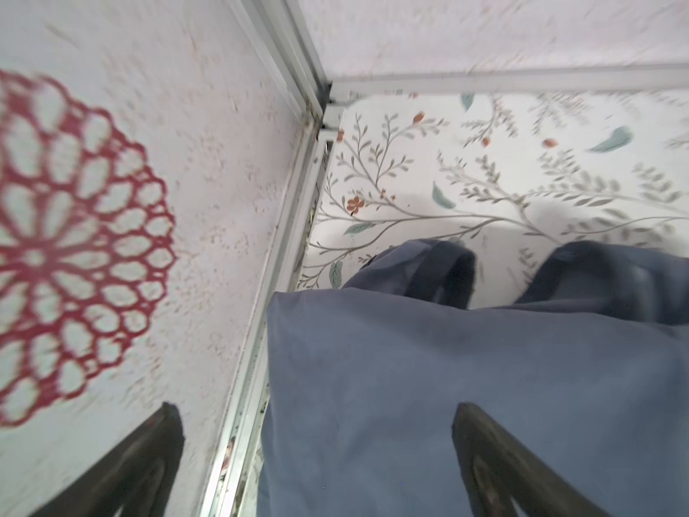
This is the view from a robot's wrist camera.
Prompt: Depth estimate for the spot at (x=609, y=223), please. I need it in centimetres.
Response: 20.6 centimetres.

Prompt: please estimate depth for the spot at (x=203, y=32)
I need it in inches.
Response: 8.3 inches.

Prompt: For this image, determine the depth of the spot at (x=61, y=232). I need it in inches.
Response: 6.0 inches.

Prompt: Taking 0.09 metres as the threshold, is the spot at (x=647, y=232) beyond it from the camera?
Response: Yes.

